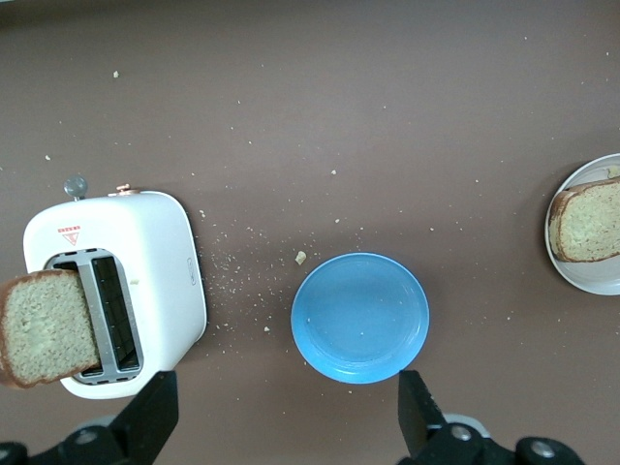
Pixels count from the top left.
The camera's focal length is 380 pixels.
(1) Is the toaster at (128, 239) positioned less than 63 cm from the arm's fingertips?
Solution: Yes
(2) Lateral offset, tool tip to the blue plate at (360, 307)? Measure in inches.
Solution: Right: 3.1 in
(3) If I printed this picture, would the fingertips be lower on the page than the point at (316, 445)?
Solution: No
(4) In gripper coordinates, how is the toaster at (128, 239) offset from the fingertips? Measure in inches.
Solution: Left: 7.2 in; up: 1.6 in; forward: 9.0 in
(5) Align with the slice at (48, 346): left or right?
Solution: Left
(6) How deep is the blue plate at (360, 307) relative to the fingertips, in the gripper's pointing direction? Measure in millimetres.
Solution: 386 mm
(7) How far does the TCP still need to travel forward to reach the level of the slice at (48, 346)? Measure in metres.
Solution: 0.187 m
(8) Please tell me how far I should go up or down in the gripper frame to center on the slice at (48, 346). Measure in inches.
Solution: Down: 2.3 in
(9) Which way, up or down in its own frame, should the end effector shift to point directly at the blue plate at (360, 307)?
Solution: Down
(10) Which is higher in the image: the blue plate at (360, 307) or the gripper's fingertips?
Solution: The blue plate at (360, 307)
